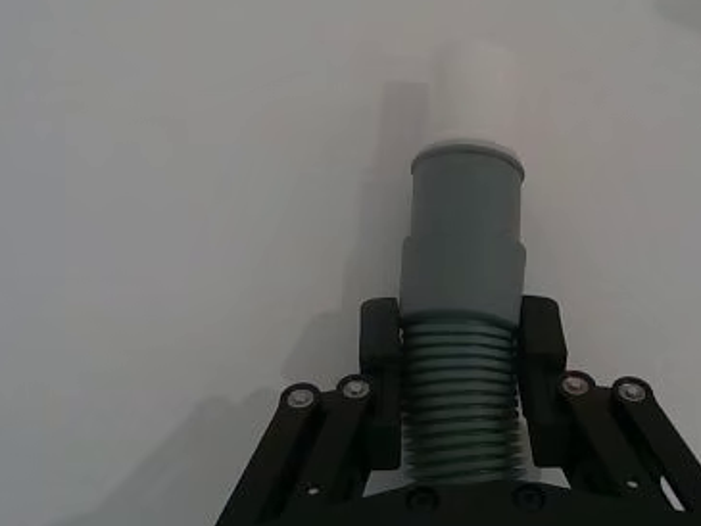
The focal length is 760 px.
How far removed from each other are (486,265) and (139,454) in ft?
0.278

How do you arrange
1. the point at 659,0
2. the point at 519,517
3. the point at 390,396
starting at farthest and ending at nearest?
the point at 659,0 > the point at 390,396 > the point at 519,517

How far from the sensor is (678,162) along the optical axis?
0.184 meters

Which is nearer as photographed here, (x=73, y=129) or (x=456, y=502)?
(x=456, y=502)

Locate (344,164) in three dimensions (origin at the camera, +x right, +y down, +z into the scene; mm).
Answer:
(-1, -25, 189)

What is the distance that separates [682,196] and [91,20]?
16.1 centimetres

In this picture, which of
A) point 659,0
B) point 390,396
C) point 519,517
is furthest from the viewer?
point 659,0

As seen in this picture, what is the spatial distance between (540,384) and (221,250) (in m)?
0.082

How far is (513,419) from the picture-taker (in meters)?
0.150

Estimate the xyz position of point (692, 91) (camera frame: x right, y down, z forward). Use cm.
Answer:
(9.1, -4.6, 19.1)

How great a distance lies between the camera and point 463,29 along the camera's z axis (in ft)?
0.656

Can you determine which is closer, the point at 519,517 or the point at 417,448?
the point at 519,517

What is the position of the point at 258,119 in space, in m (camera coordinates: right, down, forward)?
(-0.023, -0.036, 0.194)

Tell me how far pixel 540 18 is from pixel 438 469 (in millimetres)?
125

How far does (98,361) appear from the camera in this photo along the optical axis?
17.6cm

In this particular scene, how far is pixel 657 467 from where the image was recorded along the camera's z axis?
124mm

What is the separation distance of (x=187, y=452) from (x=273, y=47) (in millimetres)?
104

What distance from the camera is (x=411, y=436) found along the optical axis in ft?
0.495

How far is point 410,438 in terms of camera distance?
0.152m

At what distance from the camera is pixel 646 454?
5.04 inches

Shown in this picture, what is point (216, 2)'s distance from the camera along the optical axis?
0.677 feet

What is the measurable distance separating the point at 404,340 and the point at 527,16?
0.332 ft
